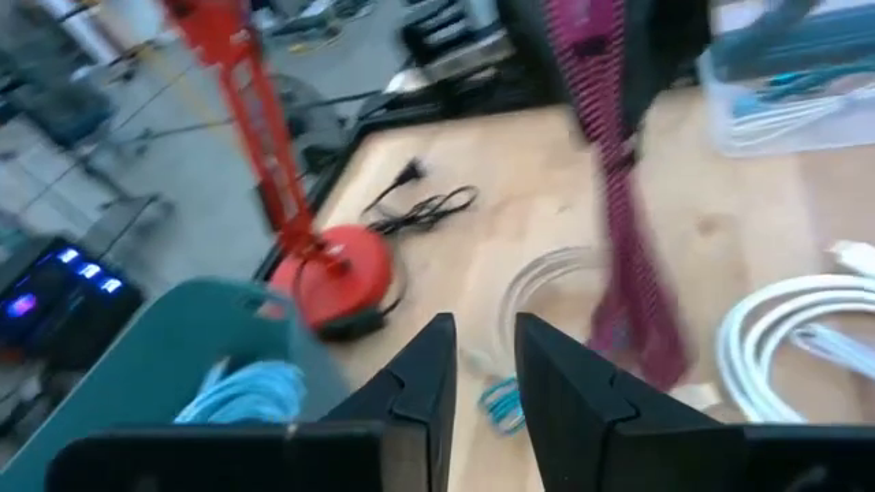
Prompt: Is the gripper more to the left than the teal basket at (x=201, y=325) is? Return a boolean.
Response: false

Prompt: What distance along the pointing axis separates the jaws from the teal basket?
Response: About 27.6 cm.

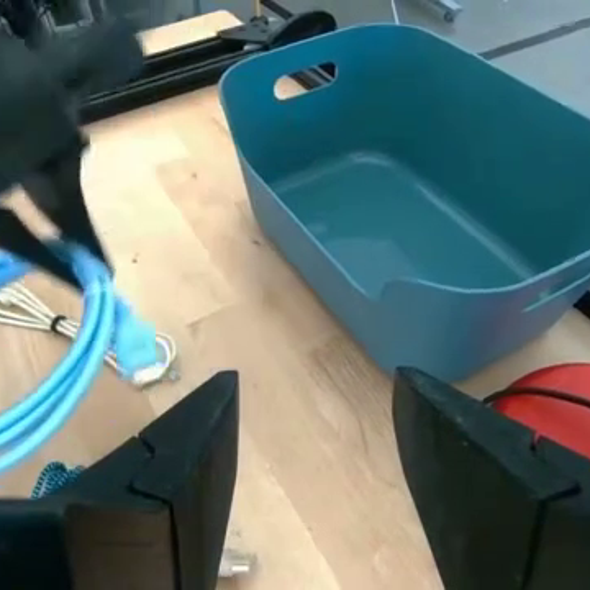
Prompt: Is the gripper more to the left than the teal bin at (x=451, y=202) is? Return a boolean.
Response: true

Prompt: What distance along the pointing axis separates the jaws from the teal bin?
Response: About 35.8 cm.

